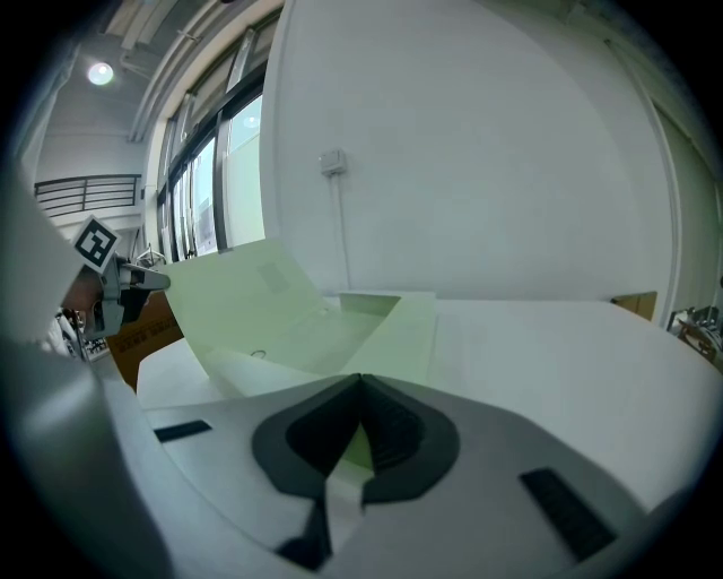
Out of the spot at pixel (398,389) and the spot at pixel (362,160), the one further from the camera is the spot at pixel (362,160).
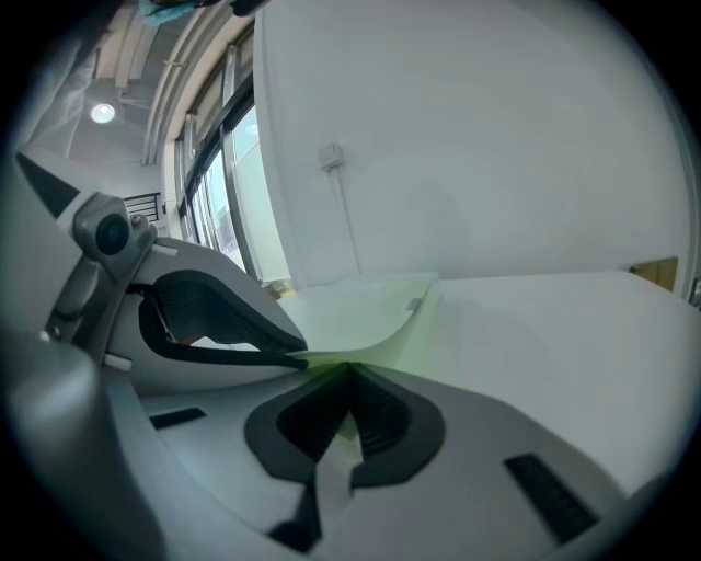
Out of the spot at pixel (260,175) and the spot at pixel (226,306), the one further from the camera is the spot at pixel (260,175).
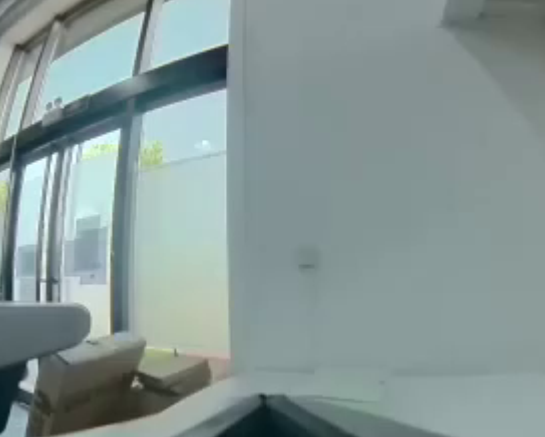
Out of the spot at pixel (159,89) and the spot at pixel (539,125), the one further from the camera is the spot at pixel (159,89).
